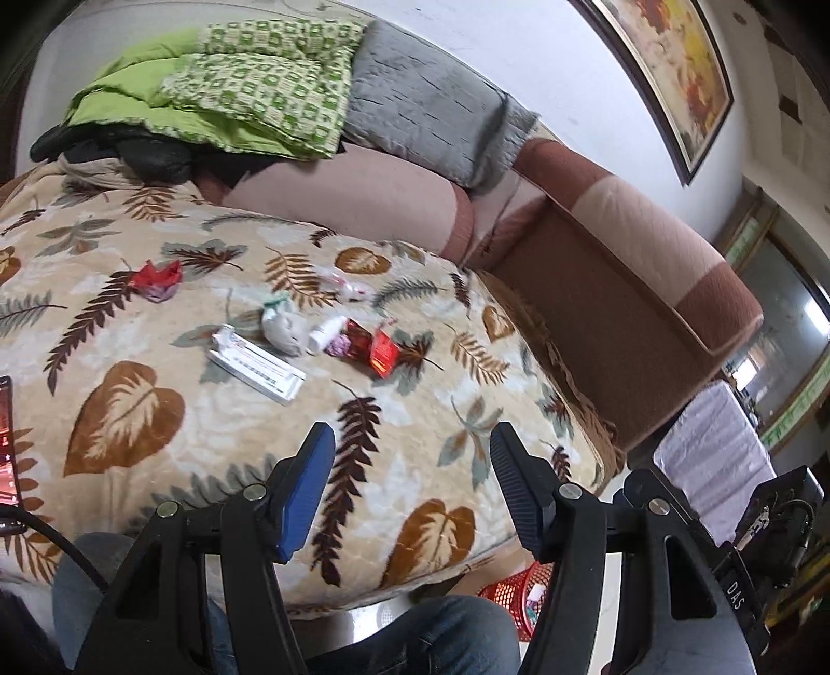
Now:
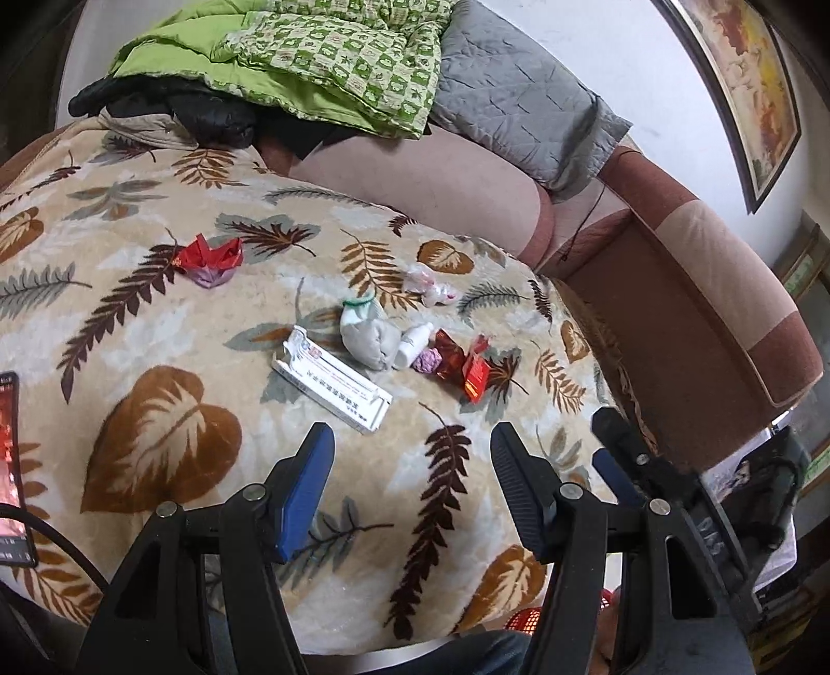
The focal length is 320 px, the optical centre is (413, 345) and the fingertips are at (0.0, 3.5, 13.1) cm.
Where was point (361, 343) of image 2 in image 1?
[276, 332]
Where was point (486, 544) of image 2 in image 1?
[402, 497]
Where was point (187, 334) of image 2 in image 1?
[143, 338]
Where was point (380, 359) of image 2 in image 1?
[293, 344]
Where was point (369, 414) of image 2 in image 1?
[285, 387]
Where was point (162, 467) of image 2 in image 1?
[125, 434]
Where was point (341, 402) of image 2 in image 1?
[262, 379]
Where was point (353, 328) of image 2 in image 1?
[270, 322]
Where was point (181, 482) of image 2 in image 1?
[140, 444]
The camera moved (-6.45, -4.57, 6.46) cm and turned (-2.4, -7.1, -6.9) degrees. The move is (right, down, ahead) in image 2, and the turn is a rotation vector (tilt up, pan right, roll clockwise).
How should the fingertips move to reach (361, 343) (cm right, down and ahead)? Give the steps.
In image 1: (276, 332)
Lens distortion: too large to triangulate
Depth ≈ 31.4 cm
Right of the camera = (x − centre x) × depth / focal length = (361 − 413) × 31.4 / 320 = -5.1 cm
Down from the camera = (y − centre y) × depth / focal length = (343 − 345) × 31.4 / 320 = -0.2 cm
From the fingertips = (right, down, depth) − fingertips = (-5.1, -0.2, 31.4) − (0.0, 3.5, 13.1) = (-5.1, -3.7, 18.3) cm
If I closed now, would that point be between the fingertips? no
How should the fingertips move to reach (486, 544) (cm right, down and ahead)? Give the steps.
In image 1: (402, 497)
Lens distortion: too large to triangulate
Depth ≈ 27.1 cm
Right of the camera ≈ 7.4 cm
Down from the camera ≈ 20.1 cm
From the fingertips = (right, down, depth) − fingertips = (7.4, 20.1, 27.1) − (0.0, 3.5, 13.1) = (7.4, 16.6, 14.0) cm
If I closed now, would that point be between the fingertips? no
